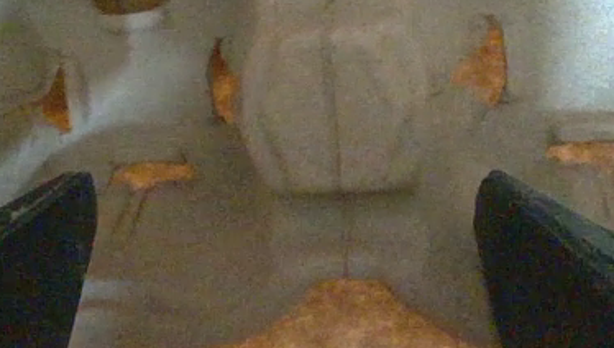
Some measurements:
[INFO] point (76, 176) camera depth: 0.140m
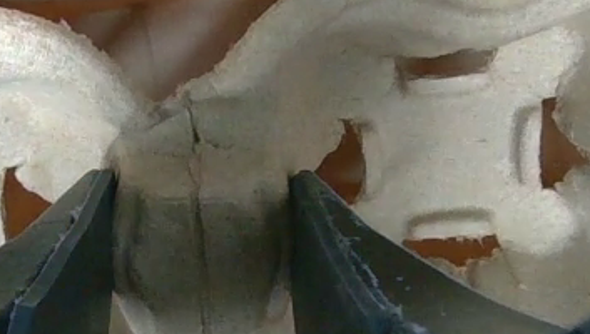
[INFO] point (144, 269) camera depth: 0.134m
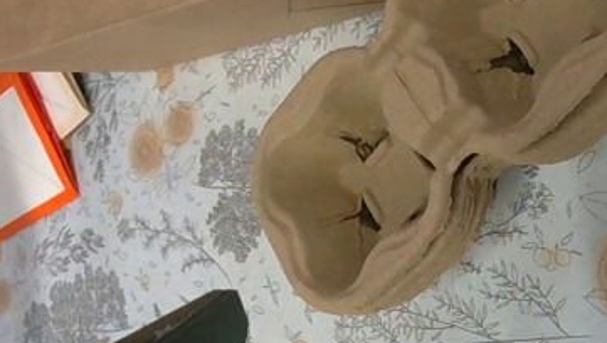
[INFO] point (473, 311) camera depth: 0.357m
